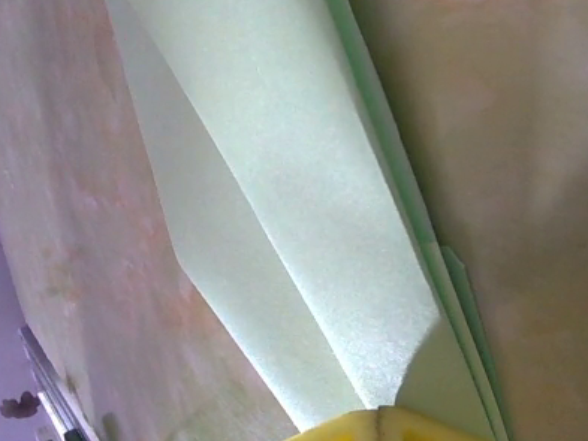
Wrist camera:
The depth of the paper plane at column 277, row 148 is 95 millimeters.
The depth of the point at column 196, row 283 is 154 millimeters.
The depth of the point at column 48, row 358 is 523 millimeters.
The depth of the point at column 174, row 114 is 132 millimeters.
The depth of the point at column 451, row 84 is 65 millimeters.
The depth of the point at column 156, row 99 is 139 millimeters.
